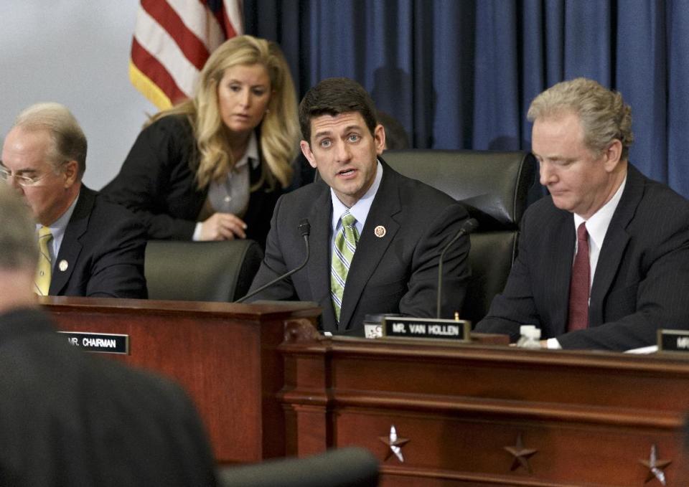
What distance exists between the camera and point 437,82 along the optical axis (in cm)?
878

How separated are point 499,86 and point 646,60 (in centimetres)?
72

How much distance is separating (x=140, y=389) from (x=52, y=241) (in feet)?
14.4

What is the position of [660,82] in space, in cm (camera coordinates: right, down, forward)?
(114, -58, 788)

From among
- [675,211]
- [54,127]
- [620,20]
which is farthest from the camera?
[620,20]

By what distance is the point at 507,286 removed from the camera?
20.2ft

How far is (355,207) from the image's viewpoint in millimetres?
6512

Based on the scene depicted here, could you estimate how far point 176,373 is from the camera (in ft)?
14.3

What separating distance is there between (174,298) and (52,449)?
16.5 ft

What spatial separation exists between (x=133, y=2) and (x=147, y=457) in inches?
313

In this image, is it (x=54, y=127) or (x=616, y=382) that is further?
(x=54, y=127)

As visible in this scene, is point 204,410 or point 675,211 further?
point 675,211

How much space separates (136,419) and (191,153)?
256 inches

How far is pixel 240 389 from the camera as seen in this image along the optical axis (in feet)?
13.9

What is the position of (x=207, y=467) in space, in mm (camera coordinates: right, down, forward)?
(-153, 251, 2445)

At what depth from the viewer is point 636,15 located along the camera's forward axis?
7.97 metres

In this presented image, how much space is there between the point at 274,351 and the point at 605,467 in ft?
2.43

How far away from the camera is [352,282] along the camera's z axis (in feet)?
20.6

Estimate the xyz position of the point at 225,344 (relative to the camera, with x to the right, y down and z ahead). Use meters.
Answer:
(-0.23, 0.20, 4.24)

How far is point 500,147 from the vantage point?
8541 millimetres

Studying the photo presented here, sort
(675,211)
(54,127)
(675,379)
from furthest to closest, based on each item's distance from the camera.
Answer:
(54,127)
(675,211)
(675,379)

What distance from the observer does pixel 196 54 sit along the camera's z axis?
373 inches

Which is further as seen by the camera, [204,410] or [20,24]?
[20,24]
